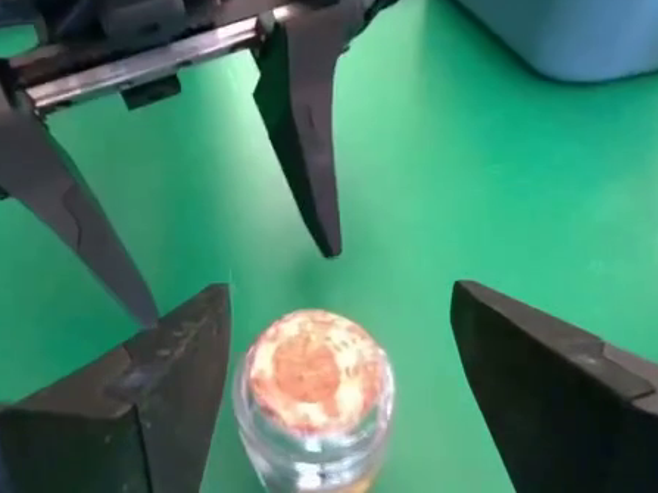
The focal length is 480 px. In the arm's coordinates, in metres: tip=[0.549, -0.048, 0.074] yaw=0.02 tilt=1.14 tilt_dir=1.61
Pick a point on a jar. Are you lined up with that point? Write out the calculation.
Jar: pixel (314, 390)
Where the gripper would land if lowered vertically: (337, 321)
Error right in the image ≈ -0.006 m
Error up in the image ≈ -0.017 m
Image right, in the arm's axes = (cos(yaw), sin(yaw)) = (cos(0.02), sin(0.02)) = (1.000, 0.020)
Image up, in the arm's axes = (-sin(yaw), cos(yaw)) = (-0.020, 1.000)
Move = error right × image right + error up × image up = -0.006 × (1.000, 0.020) + (-0.017) × (-0.020, 1.000) = (-0.006, -0.017) m
Target = tip + move = (0.549, -0.048) + (-0.006, -0.017) = (0.543, -0.065) m
Distance to move = √((-0.006)² + (-0.017)²) = 0.018 m
Lined up (within 0.02 m)? 0.018 < 0.02, so yes
